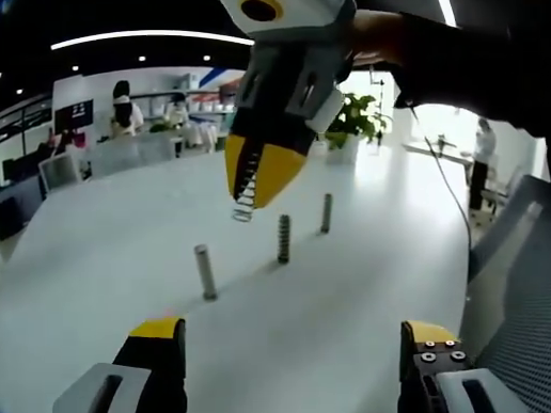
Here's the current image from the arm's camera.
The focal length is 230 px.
What's the range from the camera to the spot at pixel (224, 74) (millimeters)? Digits only.
4395
Based on this photo, what's the distance between the spot at pixel (357, 395) and the spot at pixel (316, 241) (millimeters)? Digits only.
221
the depth at the spot at pixel (156, 95) (millimeters)? Digits only.
3812
Does the spot at pixel (357, 395) lie beyond 65 millimeters of the camera? Yes or no?
yes
Which sits further from the lens, the spot at pixel (316, 241) or the spot at pixel (381, 159)?
spot at pixel (381, 159)
Estimate the camera's range to the spot at pixel (126, 240). Measure in millimeters. Digits only.
306
